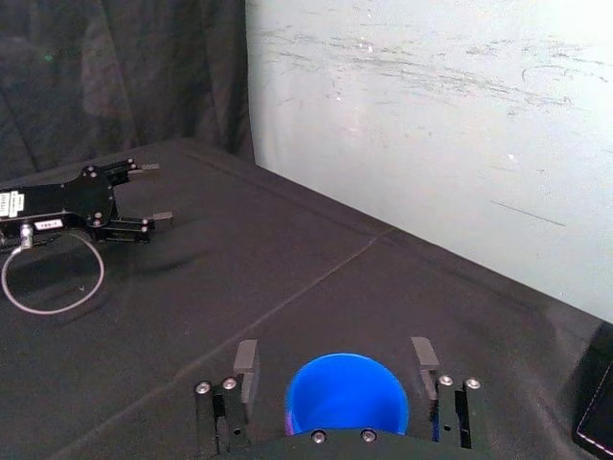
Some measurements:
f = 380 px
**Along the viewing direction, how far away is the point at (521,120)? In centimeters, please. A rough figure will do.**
Looking through the camera, the point at (521,120) is about 60 centimeters away.

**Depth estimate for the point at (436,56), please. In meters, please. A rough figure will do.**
The point at (436,56) lies at roughly 0.66 meters from the camera.

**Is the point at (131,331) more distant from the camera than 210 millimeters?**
yes

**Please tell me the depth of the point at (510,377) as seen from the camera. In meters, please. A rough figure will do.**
From the lens, the point at (510,377) is about 0.32 meters away.

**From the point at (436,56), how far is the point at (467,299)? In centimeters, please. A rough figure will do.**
In the real scene, the point at (436,56) and the point at (467,299) are separated by 47 centimeters, point to point.

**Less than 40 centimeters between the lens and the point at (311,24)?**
no

